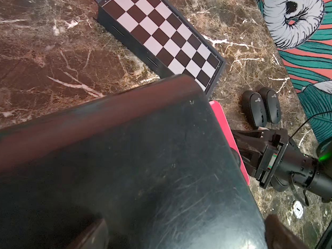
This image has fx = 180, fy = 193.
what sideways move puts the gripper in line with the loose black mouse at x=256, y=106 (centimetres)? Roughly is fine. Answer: Right by 17 cm.
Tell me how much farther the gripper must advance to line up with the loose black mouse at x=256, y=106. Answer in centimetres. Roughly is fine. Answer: 34 cm.
